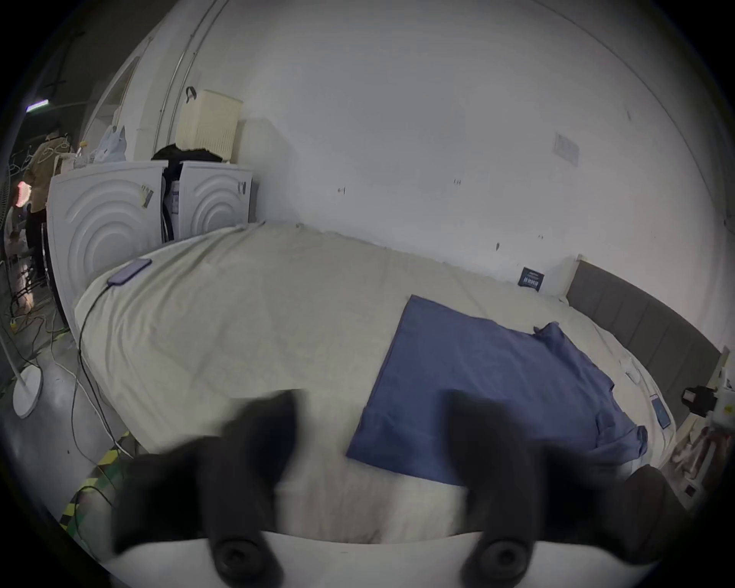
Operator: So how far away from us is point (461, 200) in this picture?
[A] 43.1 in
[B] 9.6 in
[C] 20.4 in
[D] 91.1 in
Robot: [A] 43.1 in
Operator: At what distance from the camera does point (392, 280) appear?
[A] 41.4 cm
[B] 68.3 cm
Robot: [B] 68.3 cm
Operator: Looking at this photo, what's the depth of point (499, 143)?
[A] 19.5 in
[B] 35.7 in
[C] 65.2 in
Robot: [B] 35.7 in
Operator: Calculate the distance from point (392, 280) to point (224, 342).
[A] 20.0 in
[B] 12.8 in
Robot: [A] 20.0 in
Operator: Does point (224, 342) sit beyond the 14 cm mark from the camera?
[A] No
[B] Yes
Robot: [B] Yes
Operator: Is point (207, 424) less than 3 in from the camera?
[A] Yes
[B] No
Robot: [B] No
